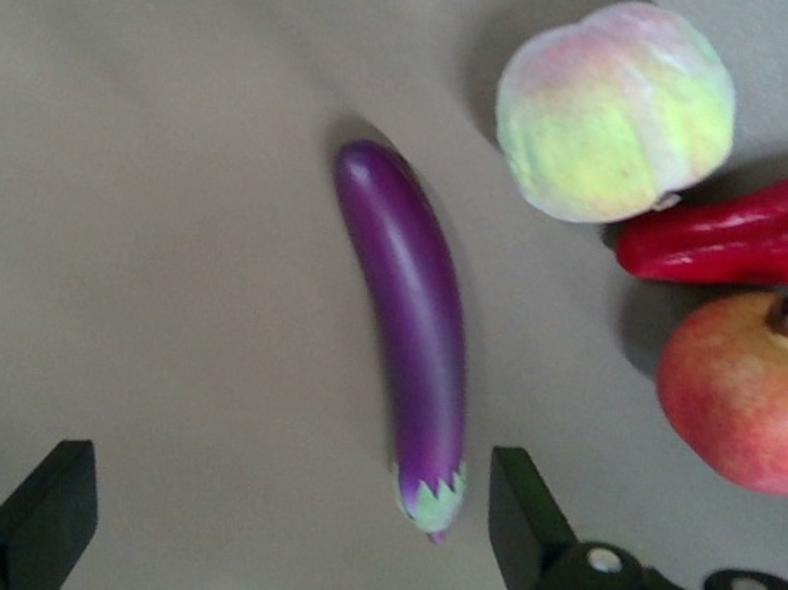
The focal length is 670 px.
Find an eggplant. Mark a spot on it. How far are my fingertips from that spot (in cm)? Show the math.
Where the fingertips would meet: pixel (294, 484), depth: about 16.4 cm
Eggplant: pixel (414, 308), depth: about 30.0 cm
Forward = object depth - fingertip depth = 30.0 - 16.4 = 13.6 cm
Right of the fingertips: about 4.5 cm
Down from the fingertips: about -2.7 cm
Distance = sqrt(forward^2 + right^2 + down^2) = sqrt(13.6^2 + 4.5^2 + (-2.7)^2) = 14.6 cm
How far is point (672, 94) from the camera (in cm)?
20.6
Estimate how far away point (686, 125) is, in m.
0.21
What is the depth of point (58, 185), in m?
0.36
